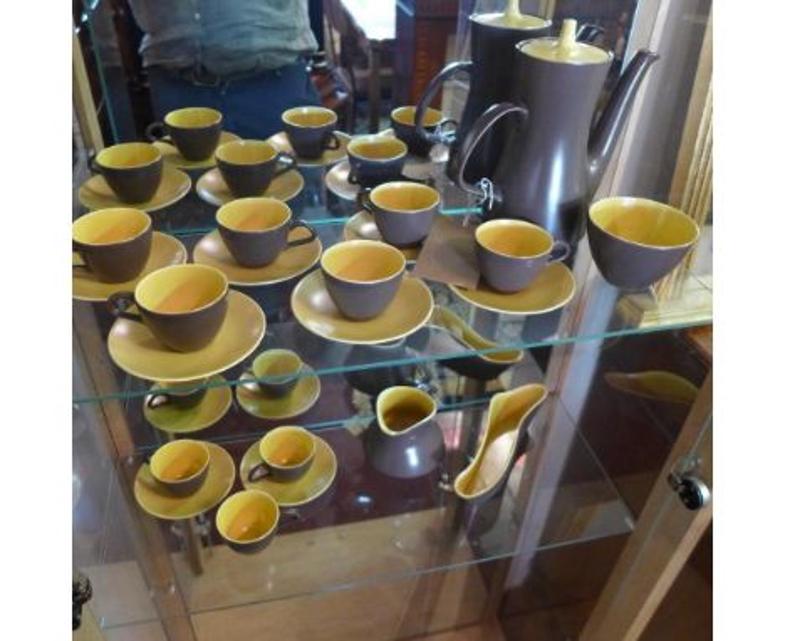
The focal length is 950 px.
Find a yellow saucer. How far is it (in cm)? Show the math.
Location: (188, 364)
Edge pixels: (113, 359), (264, 331)
Span in pixels = sqrt((264 - 113)^2 + (359 - 331)^2) = 154 px
True span: about 12.8 cm
Depth = focal length * true span / span in pixels = 950 * 12.8 / 154 = 79.0 cm
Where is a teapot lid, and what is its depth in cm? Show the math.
Location: (566, 47)
Edge pixels: (519, 44), (611, 54)
Span in pixels = sqrt((611 - 519)^2 + (54 - 44)^2) = 93 px
True span: about 7.9 cm
Depth = focal length * true span / span in pixels = 950 * 7.9 / 93 = 80.7 cm
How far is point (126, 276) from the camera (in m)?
0.83
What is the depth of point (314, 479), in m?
1.11
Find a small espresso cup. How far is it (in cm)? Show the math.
Location: (178, 304)
Edge pixels: (109, 306), (227, 304)
Span in pixels = sqrt((227 - 109)^2 + (306 - 304)^2) = 118 px
True span: about 9.8 cm
Depth = focal length * true span / span in pixels = 950 * 9.8 / 118 = 78.9 cm
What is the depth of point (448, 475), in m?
1.18
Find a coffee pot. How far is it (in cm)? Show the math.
Location: (552, 133)
Edge pixels: (514, 217), (592, 46)
Span in pixels = sqrt((592 - 514)^2 + (217 - 46)^2) = 188 px
True span: about 16.7 cm
Depth = focal length * true span / span in pixels = 950 * 16.7 / 188 = 84.4 cm
